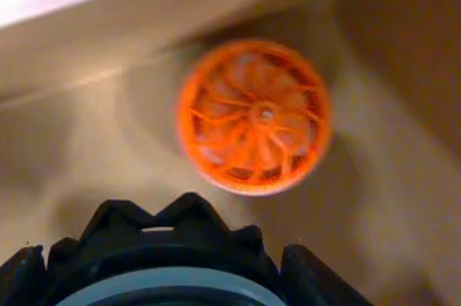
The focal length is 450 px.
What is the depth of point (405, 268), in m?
0.171
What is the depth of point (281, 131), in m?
0.144
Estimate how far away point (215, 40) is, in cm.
17.2
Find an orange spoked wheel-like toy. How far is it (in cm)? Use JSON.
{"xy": [255, 100], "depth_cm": 14.6}
